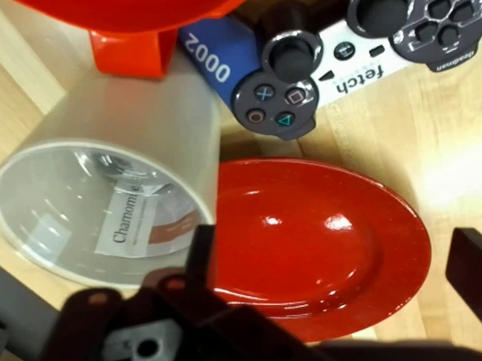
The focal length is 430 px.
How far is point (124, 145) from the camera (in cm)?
16.4
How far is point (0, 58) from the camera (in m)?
0.271
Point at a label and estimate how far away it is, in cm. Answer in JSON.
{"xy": [150, 222], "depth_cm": 24.8}
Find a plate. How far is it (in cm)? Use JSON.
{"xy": [322, 240], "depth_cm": 36.8}
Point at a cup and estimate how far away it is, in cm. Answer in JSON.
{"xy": [101, 190], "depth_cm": 25.1}
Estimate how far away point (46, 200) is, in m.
0.218
